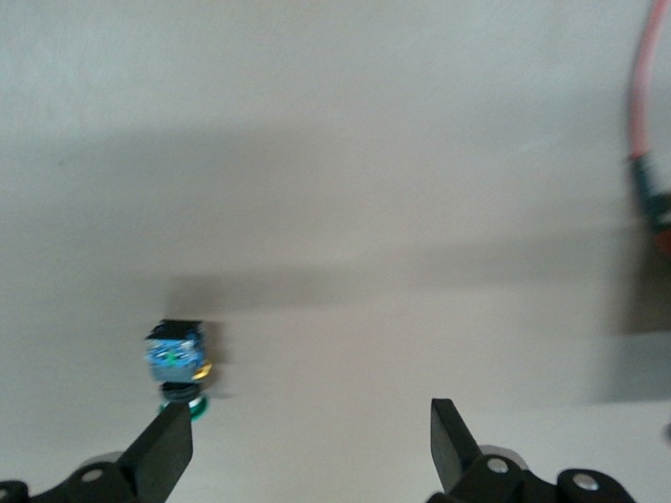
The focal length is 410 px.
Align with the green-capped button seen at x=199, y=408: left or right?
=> Left
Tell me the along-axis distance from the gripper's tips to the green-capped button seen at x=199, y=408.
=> ~15.7 cm
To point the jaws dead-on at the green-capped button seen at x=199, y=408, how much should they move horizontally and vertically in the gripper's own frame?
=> 10.3 cm left, 7.5 cm down
